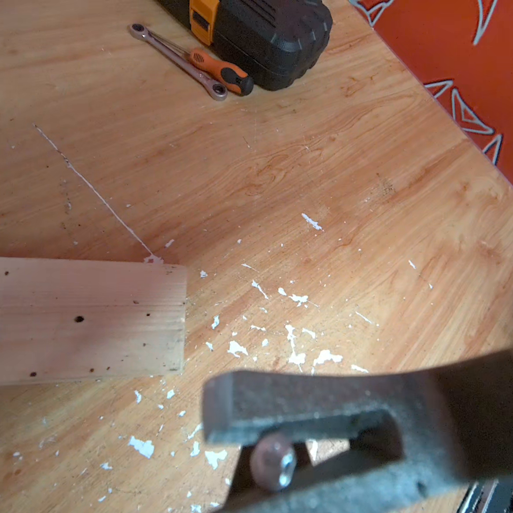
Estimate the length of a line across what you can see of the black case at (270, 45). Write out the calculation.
True size ~ 15.2 cm
Opposite edges: (212, 45), (326, 45)
Size in the image = 326 - 212 = 114 px
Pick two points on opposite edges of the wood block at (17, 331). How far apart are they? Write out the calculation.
True size ~ 7.9 cm
Opposite edges: (17, 258), (17, 383)
Size in the image = 383 - 258 = 125 px
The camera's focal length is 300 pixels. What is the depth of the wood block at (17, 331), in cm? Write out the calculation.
Depth = focal length * true size / size in the image = 300 * 7.9 / 125 = 19.0 cm
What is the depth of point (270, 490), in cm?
6.4
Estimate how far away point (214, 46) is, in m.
0.389
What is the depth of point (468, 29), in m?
0.530
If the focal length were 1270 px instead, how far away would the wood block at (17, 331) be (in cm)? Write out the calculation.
Depth = focal length * true size / size in the image = 1270 * 7.9 / 125 = 80.3 cm
